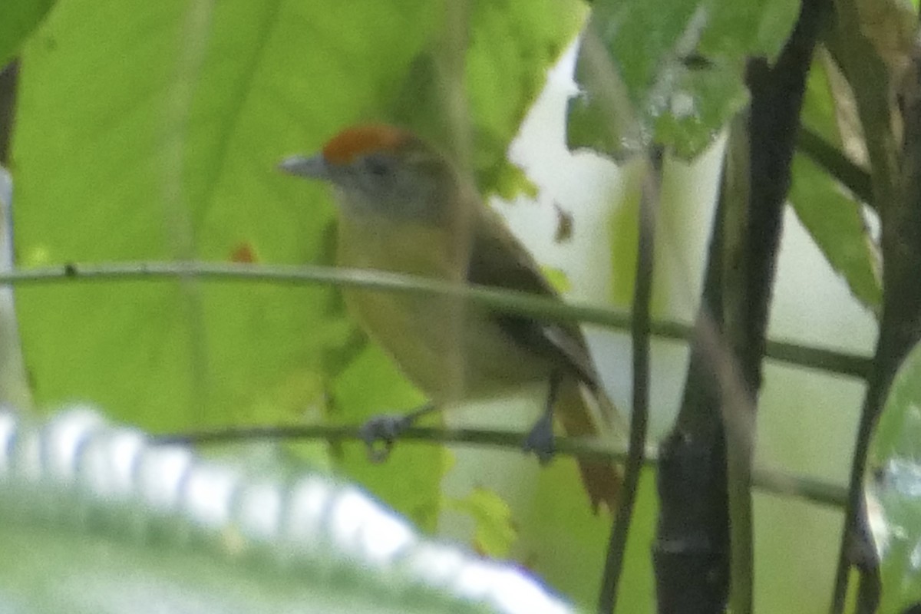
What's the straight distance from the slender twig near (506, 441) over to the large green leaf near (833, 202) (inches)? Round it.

3 inches.

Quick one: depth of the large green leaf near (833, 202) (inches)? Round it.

12 inches.

